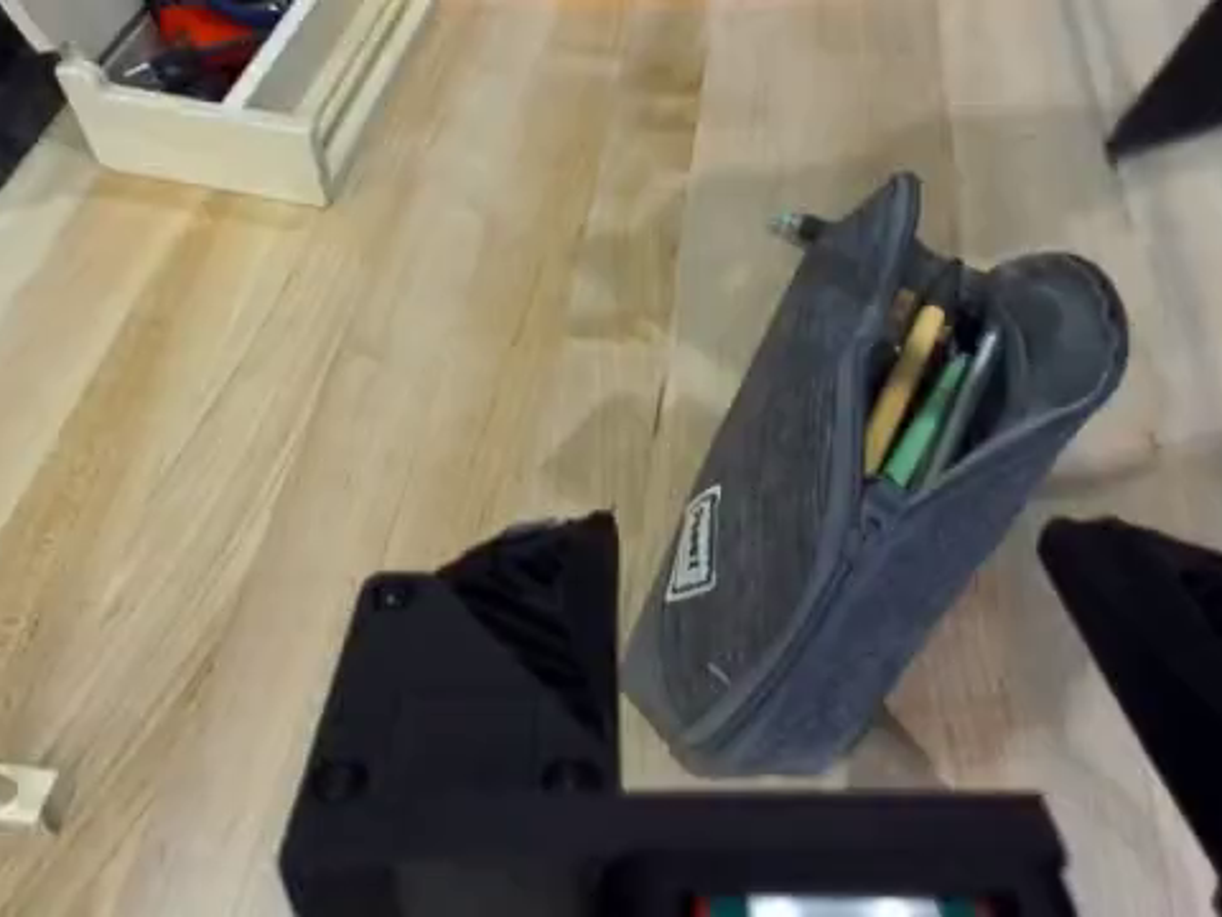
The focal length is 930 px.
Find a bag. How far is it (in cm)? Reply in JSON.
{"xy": [823, 559], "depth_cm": 25.0}
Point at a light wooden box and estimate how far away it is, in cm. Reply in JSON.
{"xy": [263, 141], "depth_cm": 40.8}
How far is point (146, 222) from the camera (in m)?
0.421
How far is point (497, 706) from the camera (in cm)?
11.1
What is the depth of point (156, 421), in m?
0.363
